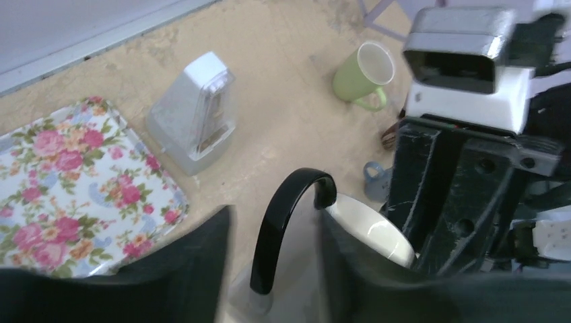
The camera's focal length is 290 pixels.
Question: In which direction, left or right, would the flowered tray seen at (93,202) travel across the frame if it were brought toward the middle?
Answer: right

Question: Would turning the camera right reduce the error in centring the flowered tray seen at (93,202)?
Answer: no

